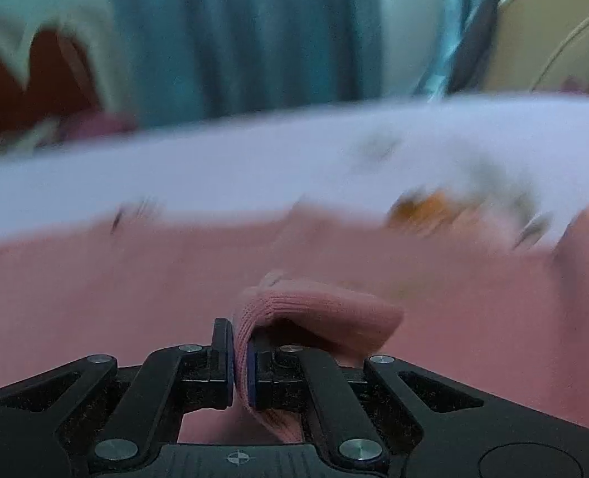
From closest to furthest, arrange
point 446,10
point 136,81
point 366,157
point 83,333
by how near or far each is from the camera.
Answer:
1. point 83,333
2. point 366,157
3. point 446,10
4. point 136,81

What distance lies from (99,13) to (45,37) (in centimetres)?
24.0

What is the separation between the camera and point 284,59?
1.21 m

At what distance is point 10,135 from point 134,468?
1782mm

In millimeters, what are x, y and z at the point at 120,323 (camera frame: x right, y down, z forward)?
(-114, 57, 255)

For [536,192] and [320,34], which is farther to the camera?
[320,34]

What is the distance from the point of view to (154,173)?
1.403ft

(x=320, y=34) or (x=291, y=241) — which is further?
(x=320, y=34)

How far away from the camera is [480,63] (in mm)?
1097

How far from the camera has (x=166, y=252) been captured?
31.3cm

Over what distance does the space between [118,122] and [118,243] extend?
1.25 m

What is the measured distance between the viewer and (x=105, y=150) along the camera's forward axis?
1.677 feet

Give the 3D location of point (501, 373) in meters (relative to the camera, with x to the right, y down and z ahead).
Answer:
(0.113, 0.071, 0.196)

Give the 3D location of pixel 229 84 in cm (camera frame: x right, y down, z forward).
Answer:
(-19.9, -50.0, 126.8)

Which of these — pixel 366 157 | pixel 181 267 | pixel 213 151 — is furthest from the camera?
pixel 213 151

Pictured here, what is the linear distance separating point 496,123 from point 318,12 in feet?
2.86

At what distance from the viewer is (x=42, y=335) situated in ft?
0.82

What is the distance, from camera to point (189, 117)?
1.33 meters

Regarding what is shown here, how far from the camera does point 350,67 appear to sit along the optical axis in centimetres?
117.4

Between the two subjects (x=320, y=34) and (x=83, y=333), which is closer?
(x=83, y=333)

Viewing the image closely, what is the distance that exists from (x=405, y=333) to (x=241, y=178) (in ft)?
0.74

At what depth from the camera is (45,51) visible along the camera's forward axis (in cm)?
124.4

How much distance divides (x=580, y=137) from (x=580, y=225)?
17.2 cm
